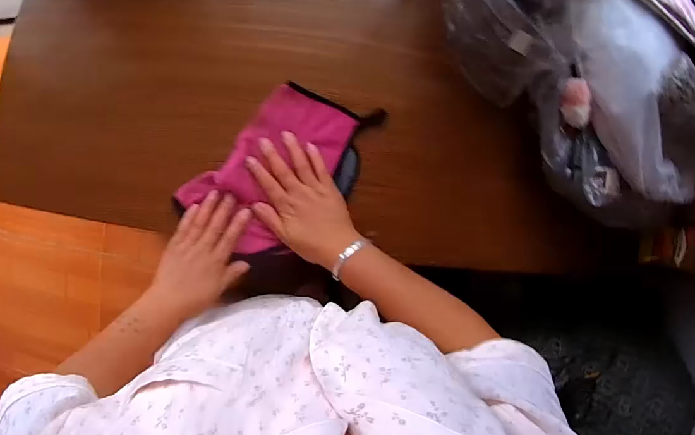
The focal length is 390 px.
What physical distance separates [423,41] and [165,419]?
56.3 centimetres

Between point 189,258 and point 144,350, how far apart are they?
135mm

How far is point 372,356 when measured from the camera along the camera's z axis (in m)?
0.281

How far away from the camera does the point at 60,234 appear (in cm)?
111.9

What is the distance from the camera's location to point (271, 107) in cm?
49.2

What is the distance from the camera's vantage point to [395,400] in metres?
0.231

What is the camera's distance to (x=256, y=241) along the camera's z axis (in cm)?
49.7

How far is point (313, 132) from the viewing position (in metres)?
0.513

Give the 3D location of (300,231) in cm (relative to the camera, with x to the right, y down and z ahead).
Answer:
(-5.9, 1.8, 48.4)

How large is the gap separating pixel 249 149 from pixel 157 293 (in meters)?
0.215

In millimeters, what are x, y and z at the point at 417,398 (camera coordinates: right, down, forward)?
(49, 118, 235)

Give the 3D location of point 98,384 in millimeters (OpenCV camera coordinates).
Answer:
(-241, 176, 307)

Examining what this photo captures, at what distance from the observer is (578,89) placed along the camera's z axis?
0.486 meters

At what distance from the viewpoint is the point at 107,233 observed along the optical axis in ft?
3.969

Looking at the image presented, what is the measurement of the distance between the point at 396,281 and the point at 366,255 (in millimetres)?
47

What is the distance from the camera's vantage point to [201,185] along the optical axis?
479 mm

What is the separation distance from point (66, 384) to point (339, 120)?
457mm
